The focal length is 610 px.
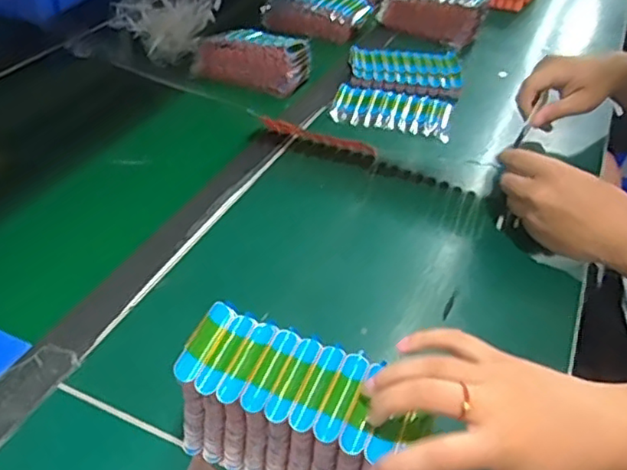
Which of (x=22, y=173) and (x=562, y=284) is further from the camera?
(x=22, y=173)

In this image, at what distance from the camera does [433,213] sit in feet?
2.24

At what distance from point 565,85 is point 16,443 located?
72.4 cm

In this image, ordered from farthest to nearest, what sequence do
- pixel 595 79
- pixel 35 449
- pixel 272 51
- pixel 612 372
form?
pixel 272 51 → pixel 595 79 → pixel 612 372 → pixel 35 449

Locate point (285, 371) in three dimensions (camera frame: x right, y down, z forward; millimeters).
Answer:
(-17, 84, 372)

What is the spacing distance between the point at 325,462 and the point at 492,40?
965mm

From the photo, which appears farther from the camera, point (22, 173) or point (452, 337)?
point (22, 173)

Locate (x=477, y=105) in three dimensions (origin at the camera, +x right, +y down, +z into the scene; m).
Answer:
(0.233, -0.185, 0.917)

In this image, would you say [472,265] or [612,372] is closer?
[472,265]

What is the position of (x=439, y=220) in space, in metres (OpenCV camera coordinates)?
(0.135, -0.014, 0.678)

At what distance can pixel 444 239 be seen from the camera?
0.64 meters

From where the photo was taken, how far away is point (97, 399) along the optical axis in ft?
1.43

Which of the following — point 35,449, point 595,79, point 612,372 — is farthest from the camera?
point 595,79

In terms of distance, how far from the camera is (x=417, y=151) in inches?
31.09

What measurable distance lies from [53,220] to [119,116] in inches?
7.53

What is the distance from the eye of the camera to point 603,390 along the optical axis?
34.9cm

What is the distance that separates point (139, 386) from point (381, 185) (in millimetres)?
372

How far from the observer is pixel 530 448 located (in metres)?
0.32

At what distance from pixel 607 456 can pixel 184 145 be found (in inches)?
29.66

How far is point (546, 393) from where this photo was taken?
341 mm

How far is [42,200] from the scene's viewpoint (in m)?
0.93

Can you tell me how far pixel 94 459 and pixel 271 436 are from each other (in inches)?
4.86

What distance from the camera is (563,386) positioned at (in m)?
0.35
